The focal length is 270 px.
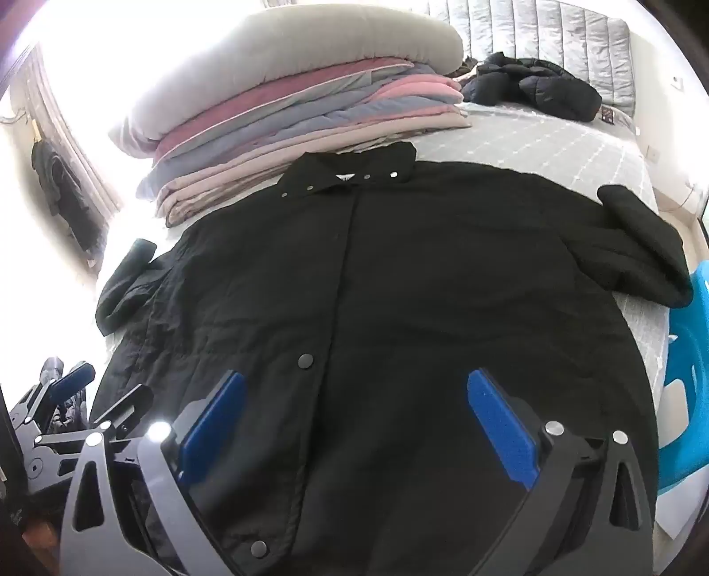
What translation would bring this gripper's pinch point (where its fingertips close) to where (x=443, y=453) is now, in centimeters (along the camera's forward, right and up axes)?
(2.4, 5.6, -6.7)

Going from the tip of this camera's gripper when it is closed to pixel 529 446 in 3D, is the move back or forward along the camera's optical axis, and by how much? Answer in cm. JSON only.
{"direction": "back", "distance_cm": 7.1}

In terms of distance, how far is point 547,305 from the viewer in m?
0.204

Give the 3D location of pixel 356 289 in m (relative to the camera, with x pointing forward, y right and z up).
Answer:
(0.282, -0.001, 0.007)

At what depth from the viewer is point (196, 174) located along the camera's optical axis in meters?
0.582

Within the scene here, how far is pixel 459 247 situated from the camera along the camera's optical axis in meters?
0.285

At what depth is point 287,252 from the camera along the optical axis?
35.6 centimetres

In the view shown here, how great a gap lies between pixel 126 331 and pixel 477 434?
1.608ft

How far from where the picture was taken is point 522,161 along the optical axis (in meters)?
0.426

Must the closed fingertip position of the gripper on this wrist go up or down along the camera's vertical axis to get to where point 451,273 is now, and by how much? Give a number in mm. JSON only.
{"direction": "up", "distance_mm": 61}

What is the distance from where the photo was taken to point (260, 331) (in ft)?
0.898

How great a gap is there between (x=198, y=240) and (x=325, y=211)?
258 millimetres

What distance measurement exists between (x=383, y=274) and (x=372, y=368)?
0.358ft

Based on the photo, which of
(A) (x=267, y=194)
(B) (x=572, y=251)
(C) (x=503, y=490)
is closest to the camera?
(C) (x=503, y=490)

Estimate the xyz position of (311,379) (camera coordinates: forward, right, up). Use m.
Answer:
(0.222, -0.039, -0.070)

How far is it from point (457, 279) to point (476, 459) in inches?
6.68

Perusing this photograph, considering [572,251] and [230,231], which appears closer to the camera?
[572,251]

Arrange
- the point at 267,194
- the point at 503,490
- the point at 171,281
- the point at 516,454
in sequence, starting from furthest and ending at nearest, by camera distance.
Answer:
the point at 267,194, the point at 171,281, the point at 503,490, the point at 516,454

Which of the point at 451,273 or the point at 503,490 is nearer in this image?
the point at 503,490

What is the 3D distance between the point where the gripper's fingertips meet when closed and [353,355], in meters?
0.101

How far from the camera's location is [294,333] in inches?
10.34

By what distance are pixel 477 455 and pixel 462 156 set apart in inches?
21.20

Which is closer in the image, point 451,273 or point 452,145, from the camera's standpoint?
point 451,273

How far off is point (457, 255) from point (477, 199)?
0.401ft

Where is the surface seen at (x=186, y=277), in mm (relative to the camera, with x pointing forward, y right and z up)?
(376, -274, 32)

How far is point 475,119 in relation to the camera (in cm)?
66.3

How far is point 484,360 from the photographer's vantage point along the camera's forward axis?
193 mm
